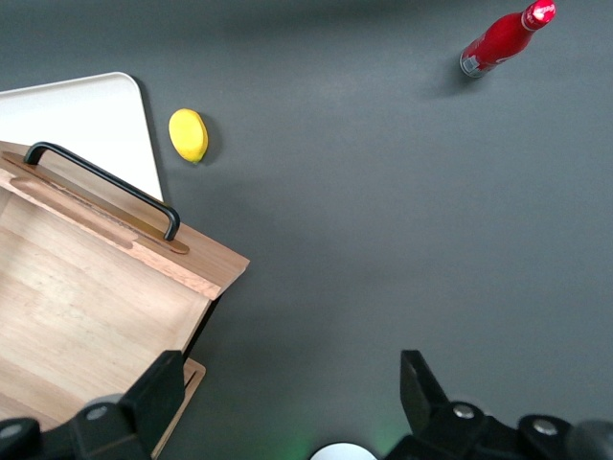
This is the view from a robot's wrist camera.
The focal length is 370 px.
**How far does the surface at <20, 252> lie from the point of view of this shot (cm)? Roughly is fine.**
37cm

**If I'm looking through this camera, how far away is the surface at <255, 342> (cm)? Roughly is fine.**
67cm

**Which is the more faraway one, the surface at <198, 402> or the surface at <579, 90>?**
the surface at <198, 402>

